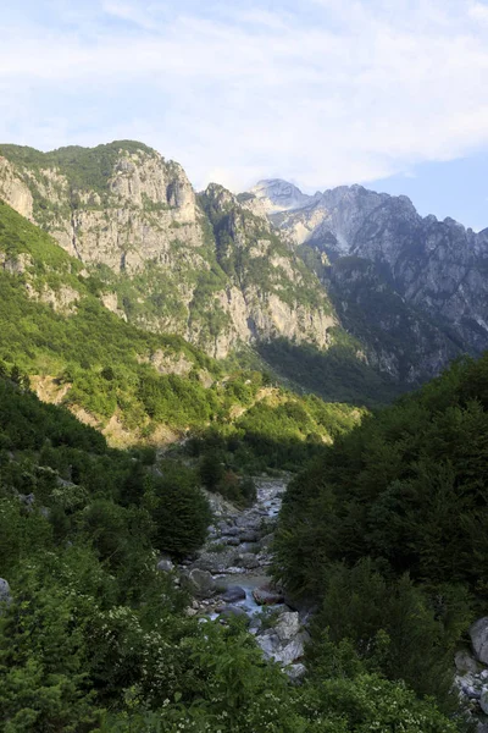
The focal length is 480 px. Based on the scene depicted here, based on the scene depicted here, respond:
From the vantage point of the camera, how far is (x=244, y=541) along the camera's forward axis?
40.4 meters

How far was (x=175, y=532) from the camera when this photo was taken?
33.4m

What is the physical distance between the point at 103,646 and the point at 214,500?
44.9 m

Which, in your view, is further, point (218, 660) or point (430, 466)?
point (430, 466)

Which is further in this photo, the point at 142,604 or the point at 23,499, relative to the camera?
the point at 23,499

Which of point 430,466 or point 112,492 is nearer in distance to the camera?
point 430,466

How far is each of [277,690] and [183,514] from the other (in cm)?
2653

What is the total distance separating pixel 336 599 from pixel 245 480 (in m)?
49.1

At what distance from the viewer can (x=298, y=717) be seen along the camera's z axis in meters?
7.58

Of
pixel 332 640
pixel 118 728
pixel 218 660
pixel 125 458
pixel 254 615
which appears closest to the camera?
pixel 118 728

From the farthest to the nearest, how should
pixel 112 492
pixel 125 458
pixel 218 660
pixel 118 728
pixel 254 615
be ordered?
pixel 125 458, pixel 112 492, pixel 254 615, pixel 218 660, pixel 118 728

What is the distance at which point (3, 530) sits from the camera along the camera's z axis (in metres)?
14.0

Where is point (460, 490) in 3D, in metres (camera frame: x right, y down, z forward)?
(8.82, 5.04, 19.55)

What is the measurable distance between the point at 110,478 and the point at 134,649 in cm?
2931

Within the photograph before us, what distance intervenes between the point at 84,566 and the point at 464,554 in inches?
517

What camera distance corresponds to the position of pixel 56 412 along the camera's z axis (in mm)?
49250

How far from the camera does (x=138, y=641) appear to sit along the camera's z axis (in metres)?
9.48

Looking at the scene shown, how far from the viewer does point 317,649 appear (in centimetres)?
1338

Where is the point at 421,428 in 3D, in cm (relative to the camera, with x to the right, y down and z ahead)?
(911, 316, 2464)

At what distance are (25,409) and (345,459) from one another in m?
26.8

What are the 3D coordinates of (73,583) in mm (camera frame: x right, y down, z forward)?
(-4029, 5126, 11367)

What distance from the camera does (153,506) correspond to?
33.2 m

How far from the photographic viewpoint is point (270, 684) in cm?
838
